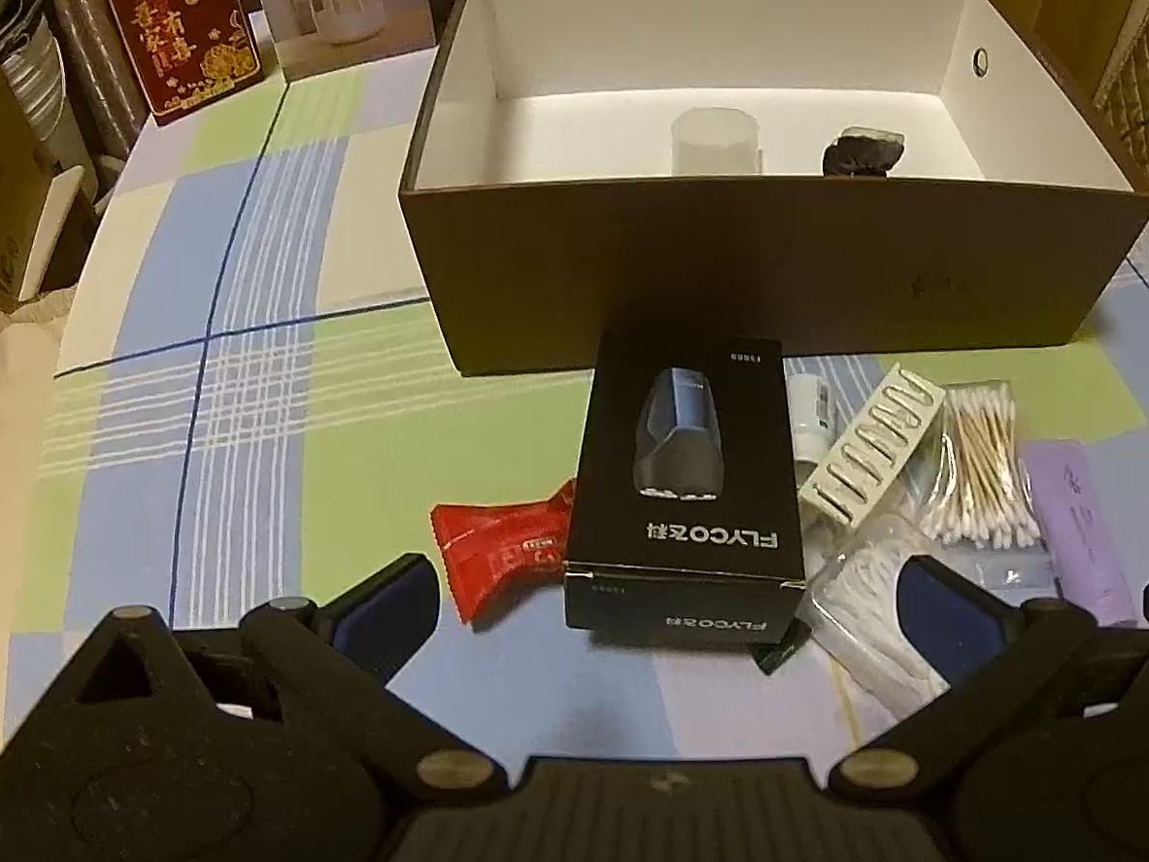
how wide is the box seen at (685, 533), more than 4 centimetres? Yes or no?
Yes
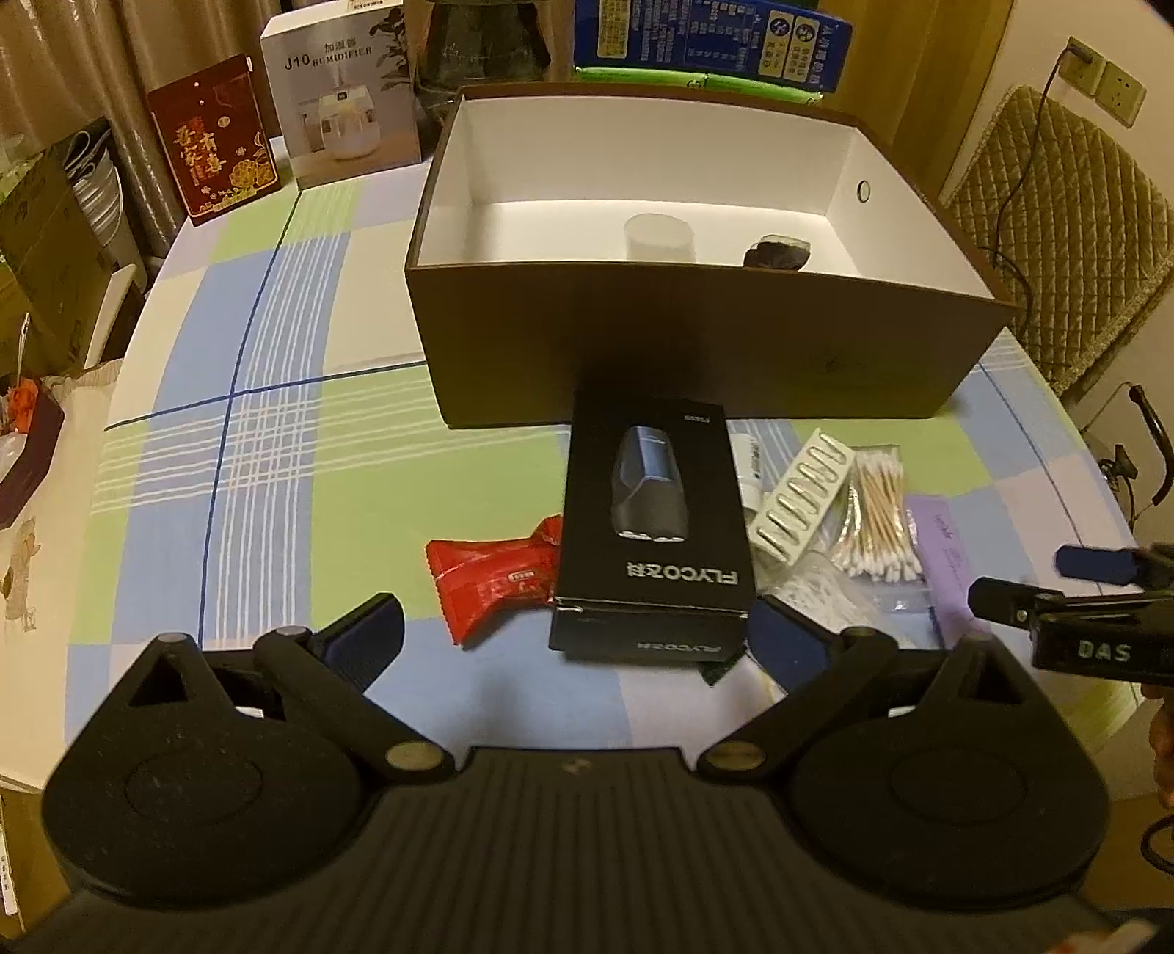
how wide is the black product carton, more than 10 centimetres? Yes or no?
No
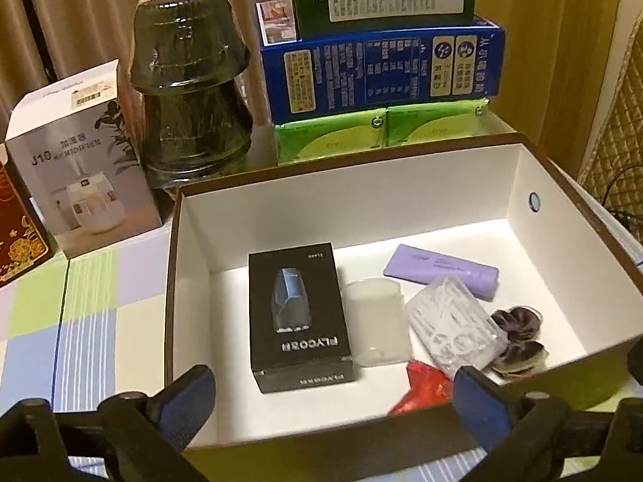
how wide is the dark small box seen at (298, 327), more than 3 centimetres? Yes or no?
Yes
